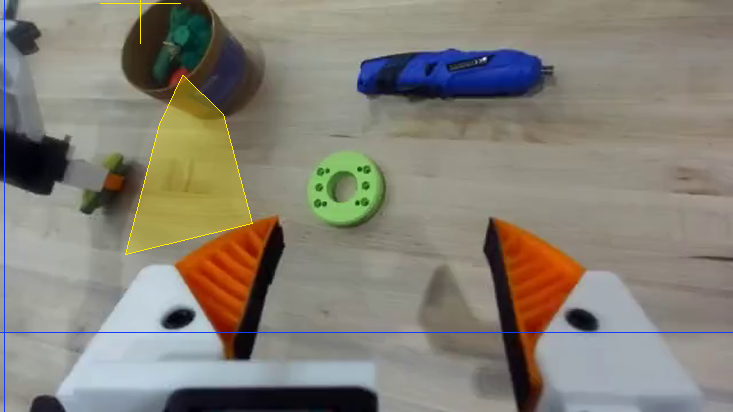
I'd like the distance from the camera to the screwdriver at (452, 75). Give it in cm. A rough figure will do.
46 cm
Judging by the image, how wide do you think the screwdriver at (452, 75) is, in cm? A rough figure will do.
5 cm
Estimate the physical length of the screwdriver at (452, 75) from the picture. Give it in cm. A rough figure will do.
21 cm
